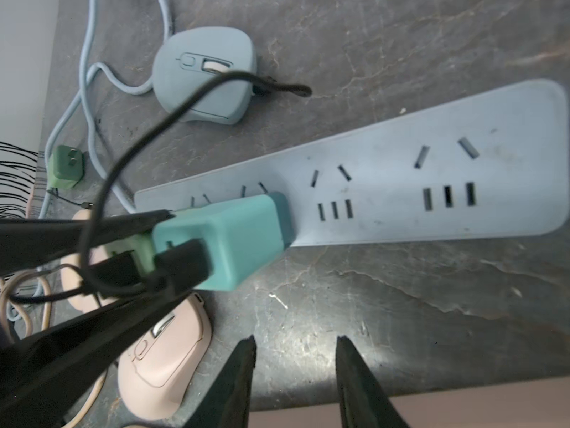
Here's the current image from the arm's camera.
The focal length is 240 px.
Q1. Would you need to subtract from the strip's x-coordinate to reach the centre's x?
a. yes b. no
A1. a. yes

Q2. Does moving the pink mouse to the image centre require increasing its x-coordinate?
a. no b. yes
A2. b. yes

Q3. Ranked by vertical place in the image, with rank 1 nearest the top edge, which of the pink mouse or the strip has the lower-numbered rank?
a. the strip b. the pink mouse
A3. a. the strip

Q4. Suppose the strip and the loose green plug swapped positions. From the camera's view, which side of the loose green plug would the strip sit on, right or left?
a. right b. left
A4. b. left

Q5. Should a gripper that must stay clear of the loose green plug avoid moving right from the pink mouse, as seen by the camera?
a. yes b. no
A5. b. no

